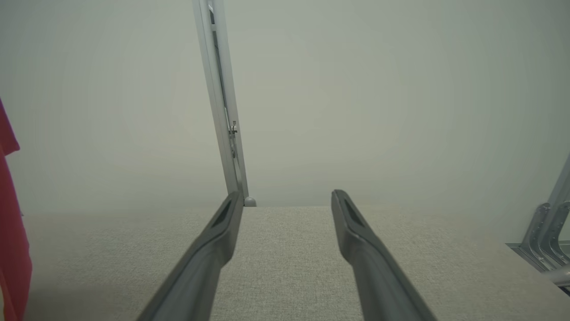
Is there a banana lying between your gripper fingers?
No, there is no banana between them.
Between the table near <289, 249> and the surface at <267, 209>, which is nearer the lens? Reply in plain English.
The table near <289, 249>, I think.
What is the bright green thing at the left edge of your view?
The thing at the left edge is red, not green.
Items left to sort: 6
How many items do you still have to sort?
6 items
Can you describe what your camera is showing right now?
Two grey gripper fingers reach over a pale, speckled flat surface in front of a plain light background, with a grey metal post behind, something red at the left edge and metal parts at the right.
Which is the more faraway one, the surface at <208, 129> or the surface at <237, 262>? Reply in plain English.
I'd go with the surface at <208, 129>.
